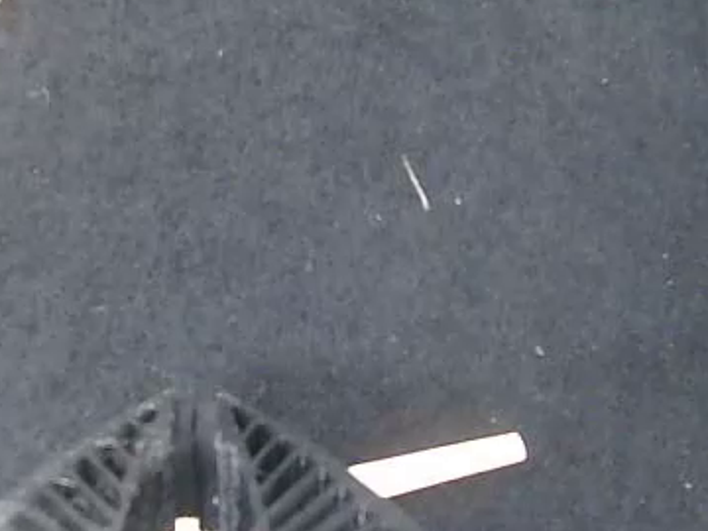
Find the real distance, not the image one, between the point at [117, 14] and the point at [130, 225]. (Unit: cm) Answer: 3.6
What is the distance between the point at [240, 6] and the point at [683, 46], measured point to point (cm)? Answer: 7.7
Quick one: depth of the point at [117, 14] (cm)? Answer: 14.9
How far is the point at [130, 225] from me, looking through this camera (cm)? Answer: 14.5
Give me the depth of the point at [315, 201]. (Unit: cm) Answer: 15.0
